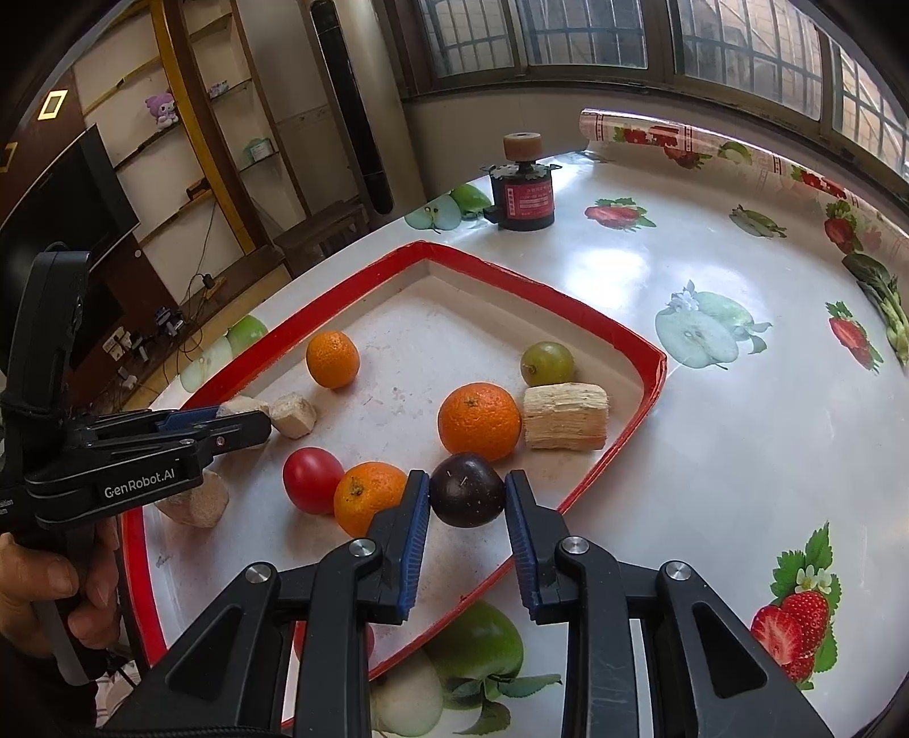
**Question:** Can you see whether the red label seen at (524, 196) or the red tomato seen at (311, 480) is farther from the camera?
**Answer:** red label

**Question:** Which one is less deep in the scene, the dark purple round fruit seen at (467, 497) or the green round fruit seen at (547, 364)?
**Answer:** dark purple round fruit

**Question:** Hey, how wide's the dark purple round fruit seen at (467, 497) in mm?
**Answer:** 24

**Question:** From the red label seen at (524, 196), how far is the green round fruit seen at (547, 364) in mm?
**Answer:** 194

